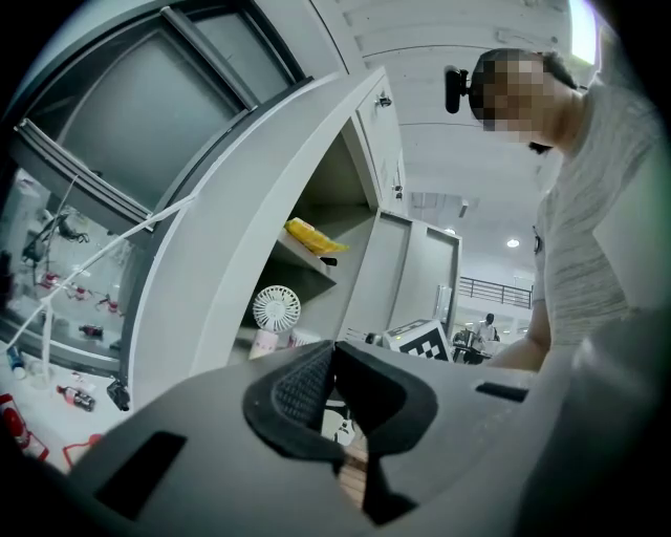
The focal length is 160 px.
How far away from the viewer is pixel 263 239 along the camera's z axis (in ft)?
0.42

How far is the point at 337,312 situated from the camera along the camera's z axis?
371mm

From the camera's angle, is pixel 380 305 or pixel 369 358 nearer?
pixel 369 358

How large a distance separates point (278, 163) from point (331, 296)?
12.35 inches

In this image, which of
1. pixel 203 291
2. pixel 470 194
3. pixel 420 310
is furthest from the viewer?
pixel 470 194

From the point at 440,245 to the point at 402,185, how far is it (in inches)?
17.98

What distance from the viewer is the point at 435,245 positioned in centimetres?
38.8

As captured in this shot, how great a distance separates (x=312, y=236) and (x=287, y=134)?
5.62 inches

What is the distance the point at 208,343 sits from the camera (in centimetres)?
9.5

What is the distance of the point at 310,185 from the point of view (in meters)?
0.45

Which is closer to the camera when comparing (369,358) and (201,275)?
(369,358)

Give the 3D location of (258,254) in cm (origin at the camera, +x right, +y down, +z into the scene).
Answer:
(-6.5, -1.1, 12.7)

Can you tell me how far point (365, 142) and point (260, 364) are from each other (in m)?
0.38

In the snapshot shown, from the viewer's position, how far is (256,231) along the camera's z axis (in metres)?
0.12

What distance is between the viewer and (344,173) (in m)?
0.36

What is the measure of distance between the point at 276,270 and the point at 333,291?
0.750 feet

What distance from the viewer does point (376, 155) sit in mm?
330

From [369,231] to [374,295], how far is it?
174 mm

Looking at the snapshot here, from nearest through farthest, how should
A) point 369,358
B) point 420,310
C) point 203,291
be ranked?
point 369,358
point 203,291
point 420,310

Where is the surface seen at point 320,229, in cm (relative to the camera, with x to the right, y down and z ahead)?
(-4.8, -12.3, 49.9)

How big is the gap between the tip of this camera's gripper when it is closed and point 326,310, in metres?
0.28

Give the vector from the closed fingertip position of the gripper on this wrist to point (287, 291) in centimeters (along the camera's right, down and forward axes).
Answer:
(-7.1, -2.2, 9.5)

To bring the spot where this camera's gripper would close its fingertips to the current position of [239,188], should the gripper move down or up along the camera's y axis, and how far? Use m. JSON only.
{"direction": "up", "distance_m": 0.139}

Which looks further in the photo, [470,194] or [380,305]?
[470,194]

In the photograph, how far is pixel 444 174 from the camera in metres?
1.55

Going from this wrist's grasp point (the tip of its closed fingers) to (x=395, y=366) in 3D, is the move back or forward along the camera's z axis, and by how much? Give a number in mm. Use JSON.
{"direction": "back", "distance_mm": 41}

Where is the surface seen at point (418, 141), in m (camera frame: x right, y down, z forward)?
(0.917, -1.387, 1.344)
